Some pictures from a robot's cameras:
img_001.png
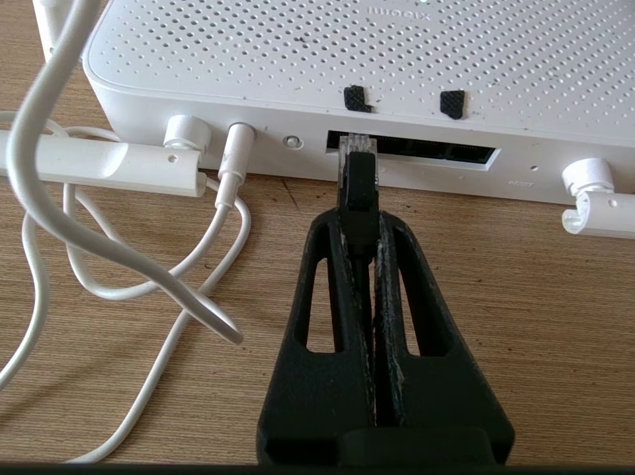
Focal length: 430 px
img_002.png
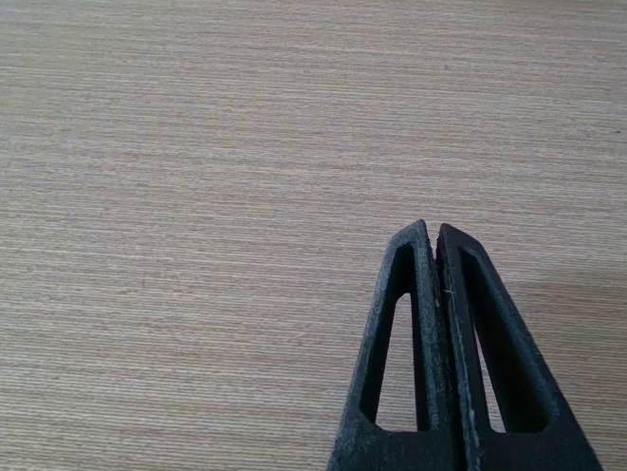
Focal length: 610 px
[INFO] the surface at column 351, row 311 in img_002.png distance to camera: 5.9 inches
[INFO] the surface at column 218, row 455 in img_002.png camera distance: 5.3 inches
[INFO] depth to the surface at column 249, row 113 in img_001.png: 5.4 inches
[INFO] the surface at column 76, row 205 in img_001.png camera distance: 6.0 inches
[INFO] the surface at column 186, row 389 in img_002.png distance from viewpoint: 5.7 inches
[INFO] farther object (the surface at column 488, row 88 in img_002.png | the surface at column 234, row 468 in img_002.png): the surface at column 488, row 88 in img_002.png
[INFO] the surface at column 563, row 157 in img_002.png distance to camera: 6.9 inches
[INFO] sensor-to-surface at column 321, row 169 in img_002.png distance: 7.1 inches
